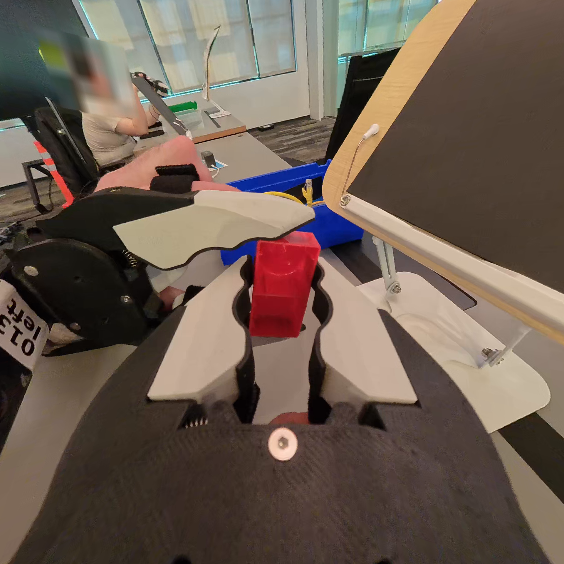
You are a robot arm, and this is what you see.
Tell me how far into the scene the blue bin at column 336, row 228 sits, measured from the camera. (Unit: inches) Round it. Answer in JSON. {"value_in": 18}
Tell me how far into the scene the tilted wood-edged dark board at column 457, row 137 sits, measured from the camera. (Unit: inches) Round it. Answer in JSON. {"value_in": 8}
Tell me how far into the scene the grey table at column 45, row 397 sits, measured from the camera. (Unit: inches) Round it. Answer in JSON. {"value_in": 13}
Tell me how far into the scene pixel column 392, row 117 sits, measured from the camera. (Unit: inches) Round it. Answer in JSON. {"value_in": 10}
